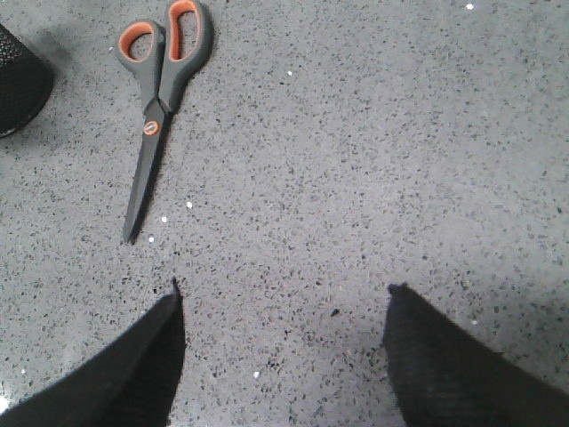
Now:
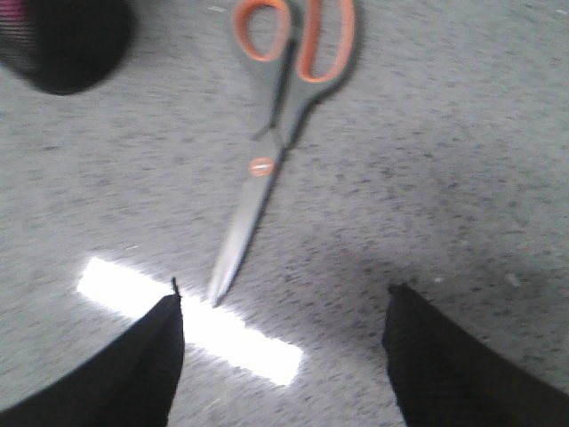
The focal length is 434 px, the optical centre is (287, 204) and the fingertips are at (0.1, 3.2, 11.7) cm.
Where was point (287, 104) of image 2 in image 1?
[165, 81]
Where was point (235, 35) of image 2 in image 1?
[121, 53]
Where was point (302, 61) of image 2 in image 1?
[170, 51]
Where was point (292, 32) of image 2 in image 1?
[161, 38]
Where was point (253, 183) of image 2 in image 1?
[148, 141]
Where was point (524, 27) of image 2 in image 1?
out of view
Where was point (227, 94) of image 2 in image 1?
[124, 95]
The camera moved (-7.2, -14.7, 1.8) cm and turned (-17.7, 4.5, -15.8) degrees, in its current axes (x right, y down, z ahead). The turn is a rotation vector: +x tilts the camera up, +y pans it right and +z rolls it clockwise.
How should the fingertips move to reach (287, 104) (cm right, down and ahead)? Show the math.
Match in image 1: (165, 81)
Lens distortion: small
With the camera's turn undone = (165, 81) rotated by (17.7, -4.5, 15.8) degrees = (170, -130)
Parallax in y = -130 - 104 = -234 px
Pixels from centre = -130 - 204 = -334 px
Depth = (focal length · move down - pixels from centre · move ahead) / parallax = (434 · (-14.7) - (-334) · 1.8) / (-234) = (-6379.8 - (-601.2)) / (-234) = -5778.6 / (-234) = 24.7 cm
Right of the camera = (x - centre x) · depth / focal length = (287 - 287) · 24.7 / 434 = 0.0 cm
Down from the camera = (y - centre y) · depth / focal length = (104 - 204) · 24.7 / 434 = -5.7 cm
From the fingertips = (right, down, depth) - fingertips = (0.0, -5.7, 24.7) - (0.1, 3.2, 11.7) = (-0.1, -8.9, 13.0) cm
Between the fingers? no
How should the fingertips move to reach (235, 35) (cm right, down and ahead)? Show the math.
Match in image 1: (121, 53)
Lens distortion: small
With the camera's turn undone = (121, 53) rotated by (17.7, -4.5, 15.8) degrees = (123, -188)
Parallax in y = -188 - 35 = -223 px
Pixels from centre = -188 - 204 = -392 px
Depth = (focal length · move down - pixels from centre · move ahead) / parallax = (434 · (-14.7) - (-392) · 1.8) / (-223) = (-6379.8 - (-705.6)) / (-223) = -5674.2 / (-223) = 25.4 cm
Right of the camera = (x - centre x) · depth / focal length = (235 - 287) · 25.4 / 434 = -3.0 cm
Down from the camera = (y - centre y) · depth / focal length = (35 - 204) · 25.4 / 434 = -9.9 cm
From the fingertips = (right, down, depth) - fingertips = (-3.0, -9.9, 25.4) - (0.1, 3.2, 11.7) = (-3.1, -13.1, 13.7) cm
Between the fingers? no
